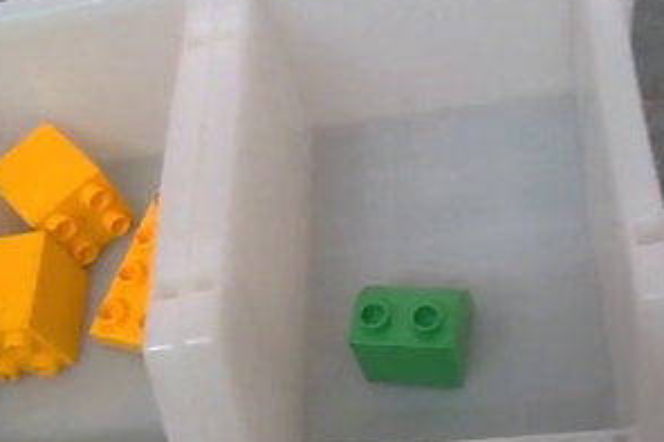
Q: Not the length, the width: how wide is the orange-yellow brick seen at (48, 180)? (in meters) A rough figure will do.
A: Roughly 0.03 m
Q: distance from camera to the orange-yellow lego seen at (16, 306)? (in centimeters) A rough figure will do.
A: Roughly 29 cm
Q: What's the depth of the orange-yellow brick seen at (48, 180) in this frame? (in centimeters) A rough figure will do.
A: Roughly 31 cm
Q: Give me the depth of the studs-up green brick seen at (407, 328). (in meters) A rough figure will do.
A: Roughly 0.26 m
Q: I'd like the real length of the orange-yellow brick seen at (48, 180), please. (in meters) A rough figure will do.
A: Roughly 0.05 m
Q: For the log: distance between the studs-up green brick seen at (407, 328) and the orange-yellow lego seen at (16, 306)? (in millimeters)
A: Roughly 134 mm
